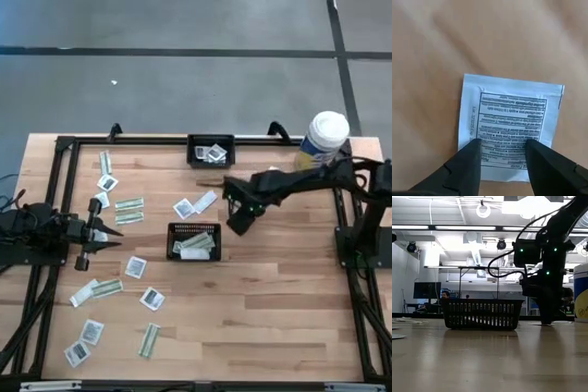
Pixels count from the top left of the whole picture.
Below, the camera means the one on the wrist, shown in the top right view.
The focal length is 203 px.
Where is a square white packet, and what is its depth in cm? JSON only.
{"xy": [509, 124], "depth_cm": 10.6}
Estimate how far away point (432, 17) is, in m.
0.089
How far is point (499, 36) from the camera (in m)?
0.094
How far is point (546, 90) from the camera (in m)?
0.103
